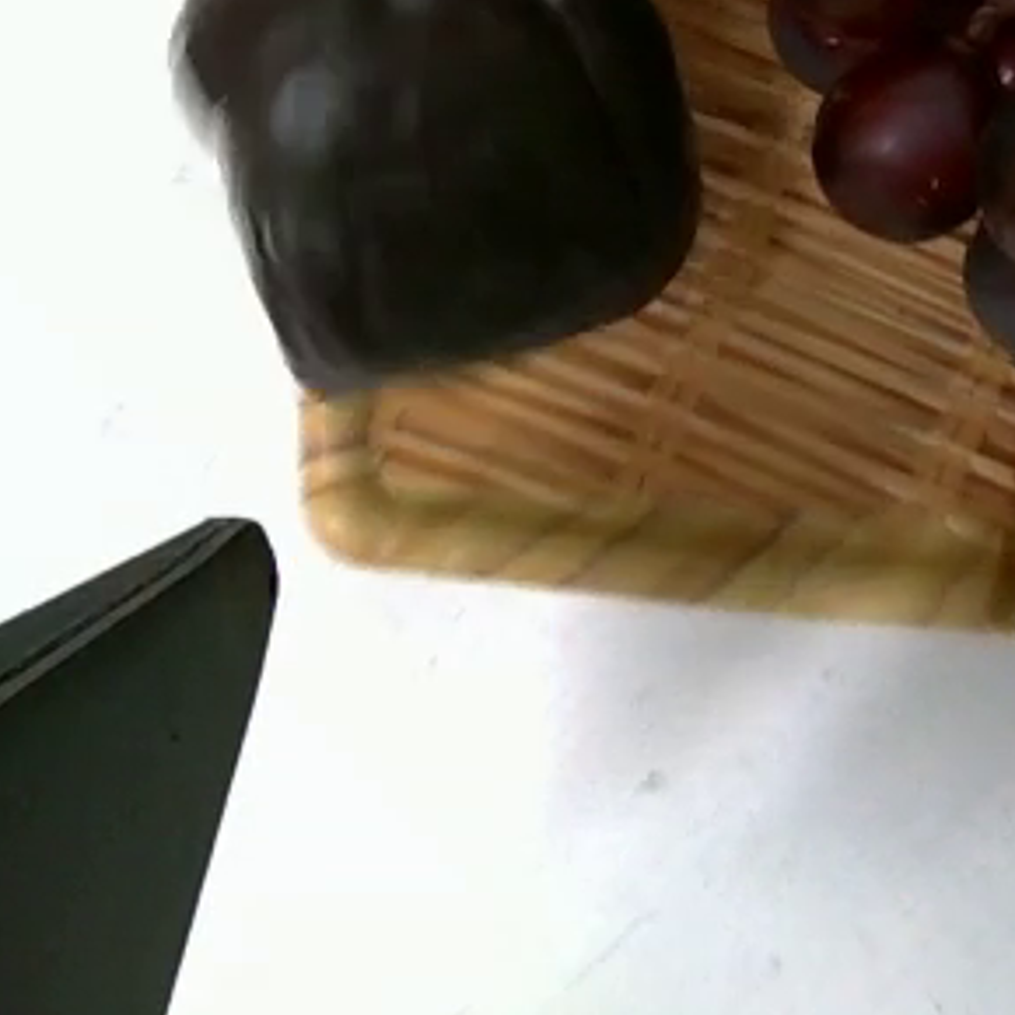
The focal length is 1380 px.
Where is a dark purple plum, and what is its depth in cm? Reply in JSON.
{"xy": [442, 120], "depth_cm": 13.4}
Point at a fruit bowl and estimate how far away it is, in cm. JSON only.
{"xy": [652, 547], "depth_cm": 18.9}
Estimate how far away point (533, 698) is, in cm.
24.3
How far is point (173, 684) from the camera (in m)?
0.125
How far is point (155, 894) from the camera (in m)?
0.121
